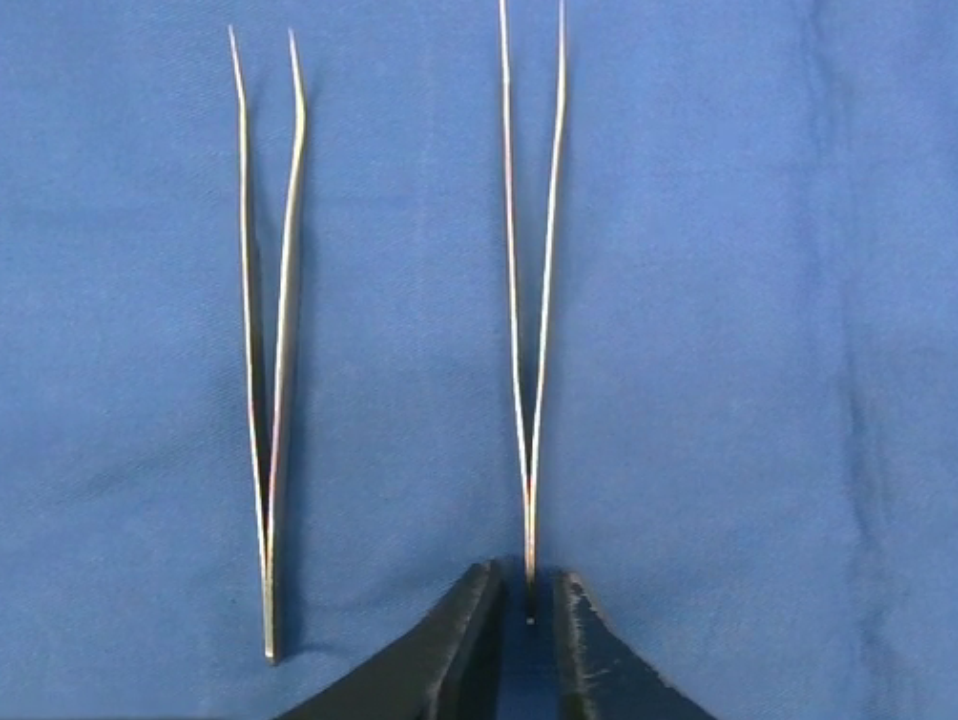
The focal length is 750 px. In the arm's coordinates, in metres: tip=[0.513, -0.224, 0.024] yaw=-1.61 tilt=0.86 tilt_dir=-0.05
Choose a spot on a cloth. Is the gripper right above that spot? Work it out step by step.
Cloth: pixel (853, 457)
Spot straight below the gripper: (526, 585)
Offset right in the image ≈ 0.066 m
Offset up in the image ≈ 0.027 m
Image right, in the arm's axes = (cos(yaw), sin(yaw)) = (cos(-1.61), sin(-1.61)) = (-0.039, -0.999)
Image up, in the arm's axes = (-sin(yaw), cos(yaw)) = (0.999, -0.039)
Move = offset right · image right + offset up · image up = 0.066 · (-0.039, -0.999) + 0.027 · (0.999, -0.039) = (0.024, -0.067) m
Goal = tip + move = (0.513, -0.224) + (0.024, -0.067) = (0.537, -0.291) m
Length of the move = √(0.024² + (-0.067)²) = 0.071 m
Lined up (within 0.02 m)? 0.071 ≥ 0.02, so no
